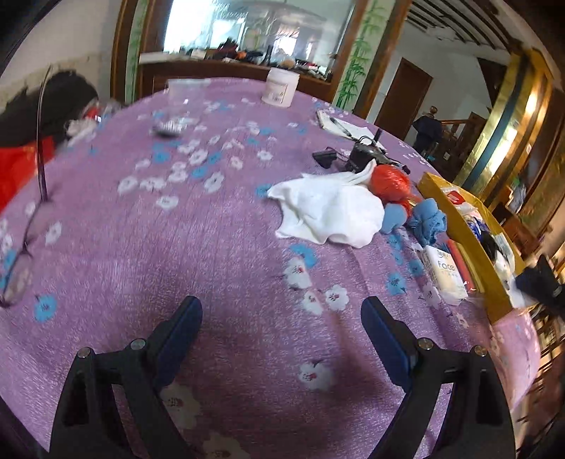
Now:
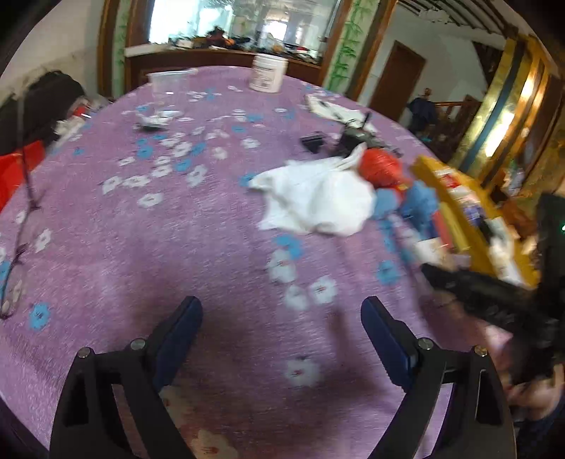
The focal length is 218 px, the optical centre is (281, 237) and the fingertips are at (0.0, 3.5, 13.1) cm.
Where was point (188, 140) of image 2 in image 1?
[203, 148]
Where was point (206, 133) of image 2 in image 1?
[221, 143]
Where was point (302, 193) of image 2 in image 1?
[316, 205]
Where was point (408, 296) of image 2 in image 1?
[415, 306]
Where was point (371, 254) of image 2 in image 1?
[381, 266]
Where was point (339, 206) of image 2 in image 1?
[351, 219]
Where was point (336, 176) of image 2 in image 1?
[348, 190]
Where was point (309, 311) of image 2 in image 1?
[323, 317]
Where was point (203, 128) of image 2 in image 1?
[219, 137]
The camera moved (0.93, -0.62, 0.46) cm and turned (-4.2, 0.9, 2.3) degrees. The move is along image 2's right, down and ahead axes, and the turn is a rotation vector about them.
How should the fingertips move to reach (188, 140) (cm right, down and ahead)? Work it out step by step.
In image 1: (203, 148)
Lens distortion: too large to triangulate
Depth by eye ~ 23.6 cm
Right of the camera ~ -11.8 cm
Down from the camera ~ -12.2 cm
From the fingertips = (right, down, depth) - fingertips = (-11.8, -12.2, 23.6) - (0.0, 3.5, 13.1) = (-11.8, -15.7, 10.5) cm
If I closed now, would that point be between the fingertips? no
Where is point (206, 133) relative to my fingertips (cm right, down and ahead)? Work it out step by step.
In image 1: (221, 143)
Lens distortion: too large to triangulate
Depth by eye ~ 23.7 cm
Right of the camera ~ -9.4 cm
Down from the camera ~ -13.0 cm
From the fingertips = (right, down, depth) - fingertips = (-9.4, -13.0, 23.7) - (0.0, 3.5, 13.1) = (-9.4, -16.5, 10.6) cm
If I closed now, would that point be between the fingertips? no
